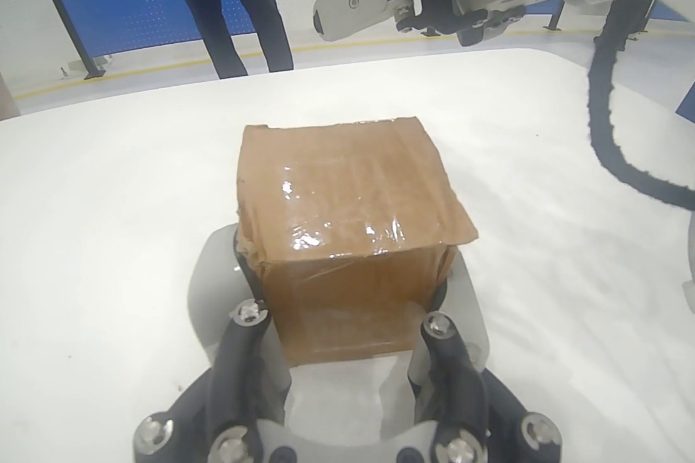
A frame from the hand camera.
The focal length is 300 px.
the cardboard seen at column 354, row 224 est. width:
8 cm
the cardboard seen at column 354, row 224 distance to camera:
10 cm
